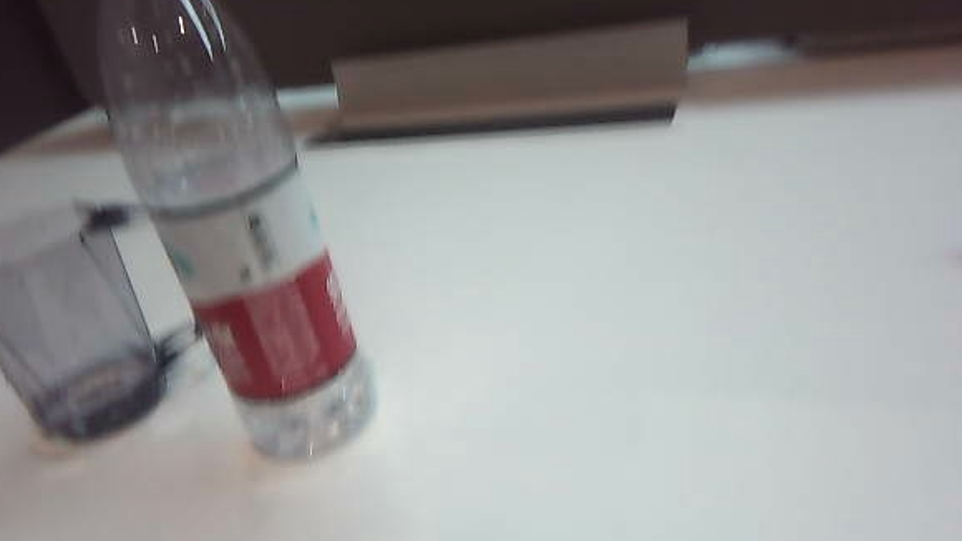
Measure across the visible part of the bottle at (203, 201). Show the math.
Real size ≈ 5.8 cm
Edge pixels: (153, 220), (297, 167)
Size in the image = √((297 − 153)² + (220 − 167)²) = 153 px
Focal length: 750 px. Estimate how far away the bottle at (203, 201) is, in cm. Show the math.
Distance from the camera = focal length × real size / size in the image = 750 × 5.8 / 153 = 28.4 cm
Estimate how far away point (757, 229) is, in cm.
44.6
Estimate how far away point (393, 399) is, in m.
0.380
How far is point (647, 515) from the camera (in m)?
0.286
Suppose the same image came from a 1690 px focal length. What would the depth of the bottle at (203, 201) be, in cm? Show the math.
Distance from the camera = focal length × real size / size in the image = 1690 × 5.8 / 153 = 64.1 cm
